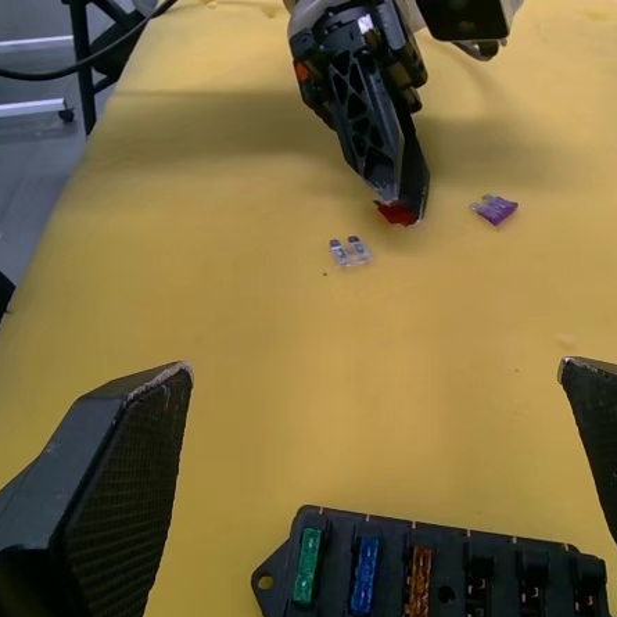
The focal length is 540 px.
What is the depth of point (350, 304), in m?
0.246
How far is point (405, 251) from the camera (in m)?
0.266
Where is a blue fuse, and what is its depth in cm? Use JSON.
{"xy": [363, 576], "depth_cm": 15.1}
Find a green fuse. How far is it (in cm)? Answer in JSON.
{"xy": [302, 595], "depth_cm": 14.7}
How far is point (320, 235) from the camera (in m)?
0.271
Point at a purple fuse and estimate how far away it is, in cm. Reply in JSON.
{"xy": [497, 208], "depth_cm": 28.5}
